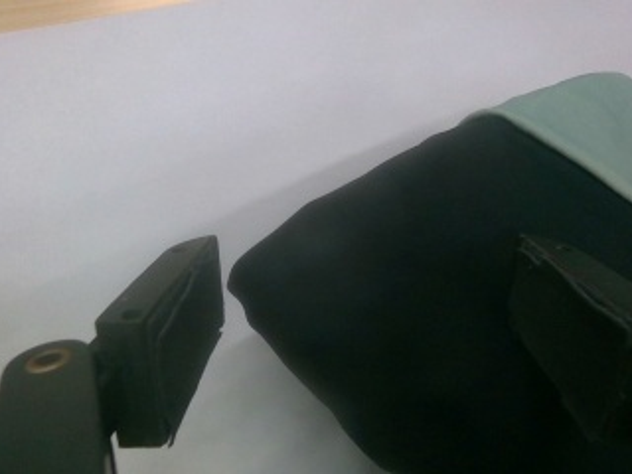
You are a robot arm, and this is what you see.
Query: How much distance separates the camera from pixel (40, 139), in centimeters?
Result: Approximately 19.7cm
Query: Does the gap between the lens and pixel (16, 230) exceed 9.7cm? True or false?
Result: True
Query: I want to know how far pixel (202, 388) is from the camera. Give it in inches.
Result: Approximately 5.9in
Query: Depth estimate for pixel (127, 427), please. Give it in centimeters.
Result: Approximately 6.9cm
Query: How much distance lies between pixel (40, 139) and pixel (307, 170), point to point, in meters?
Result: Approximately 0.123m
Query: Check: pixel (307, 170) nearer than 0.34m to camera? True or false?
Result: True
